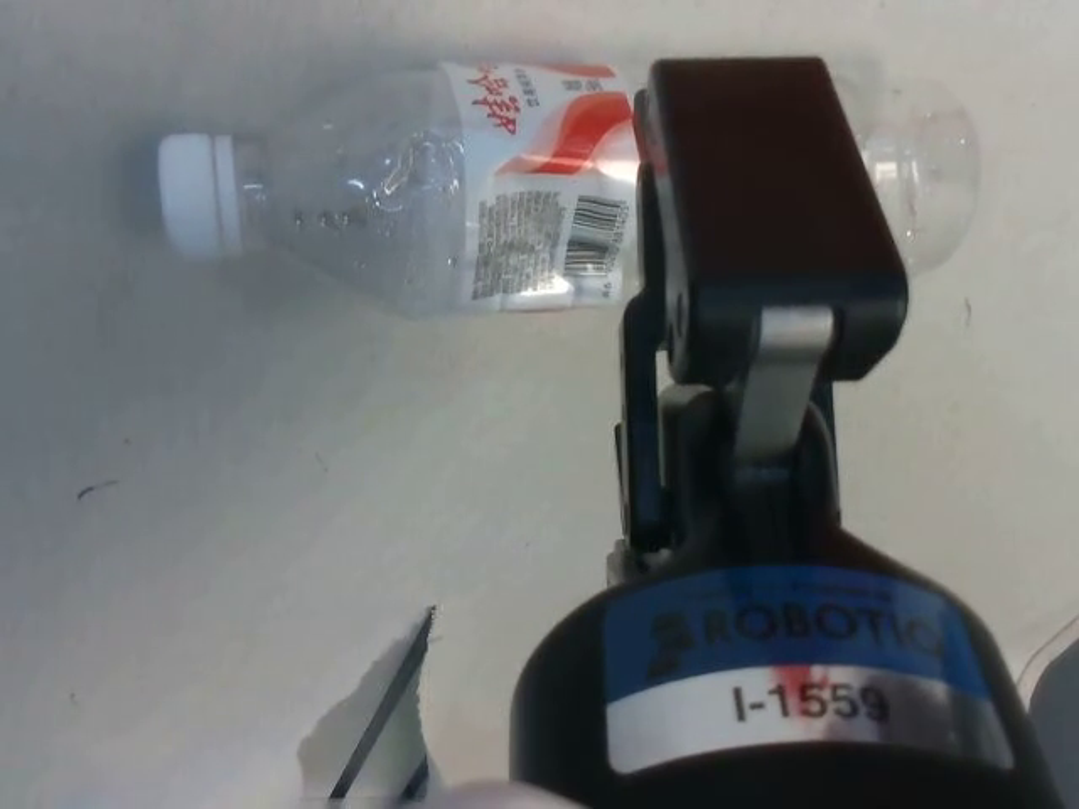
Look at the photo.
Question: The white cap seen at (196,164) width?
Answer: The white cap seen at (196,164): about 0.018 metres.

